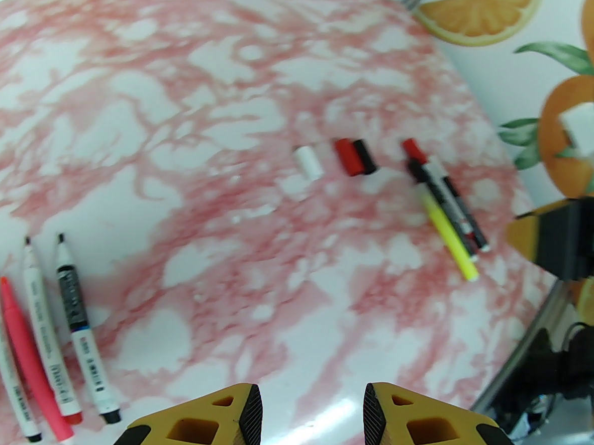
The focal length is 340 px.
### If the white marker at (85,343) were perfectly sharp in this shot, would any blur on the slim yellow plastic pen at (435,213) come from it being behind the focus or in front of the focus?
behind the focus

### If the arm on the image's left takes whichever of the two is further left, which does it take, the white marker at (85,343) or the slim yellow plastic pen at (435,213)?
the white marker

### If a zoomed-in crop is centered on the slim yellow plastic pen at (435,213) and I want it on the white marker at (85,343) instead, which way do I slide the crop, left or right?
left

